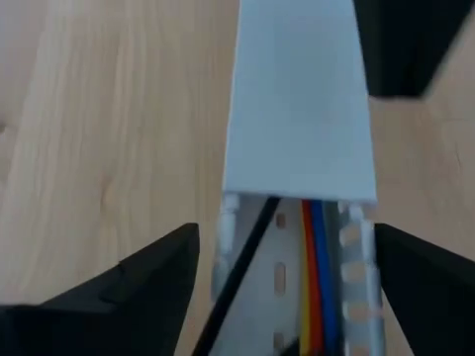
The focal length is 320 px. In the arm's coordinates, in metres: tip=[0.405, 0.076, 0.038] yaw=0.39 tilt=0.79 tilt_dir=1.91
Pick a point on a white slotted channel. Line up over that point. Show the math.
White slotted channel: pixel (265, 305)
Going straight down, the gripper lands at: (280, 257)
Offset right in the image ≈ -0.006 m
Offset up in the image ≈ -0.019 m
Image right, in the arm's axes = (cos(yaw), sin(yaw)) = (cos(0.39), sin(0.39)) = (0.925, 0.380)
Image up, in the arm's axes = (-sin(yaw), cos(yaw)) = (-0.380, 0.925)
Move = offset right × image right + offset up × image up = -0.006 × (0.925, 0.380) + (-0.019) × (-0.380, 0.925) = (0.002, -0.020) m
New position = tip + move = (0.405, 0.076) + (0.002, -0.020) = (0.407, 0.056) m
Length of the move = √(0.002² + (-0.020)²) = 0.02010 m
Lined up before the move (within 0.02 m)? 0.02010 ≥ 0.02, so no
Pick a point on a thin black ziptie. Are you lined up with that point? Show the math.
Thin black ziptie: pixel (237, 277)
Going straight down, the gripper lands at: (280, 257)
Offset right in the image ≈ -0.018 m
Offset up in the image ≈ -0.009 m
Image right, in the arm's axes = (cos(yaw), sin(yaw)) = (cos(0.39), sin(0.39)) = (0.925, 0.380)
Image up, in the arm's axes = (-sin(yaw), cos(yaw)) = (-0.380, 0.925)
Move = offset right × image right + offset up × image up = -0.018 × (0.925, 0.380) + (-0.009) × (-0.380, 0.925) = (-0.013, -0.015) m
New position = tip + move = (0.405, 0.076) + (-0.013, -0.015) = (0.392, 0.061) m
Length of the move = √((-0.013)² + (-0.015)²) = 0.01985 m
Lined up (within 0.02 m)? 0.01985 < 0.02, so yes
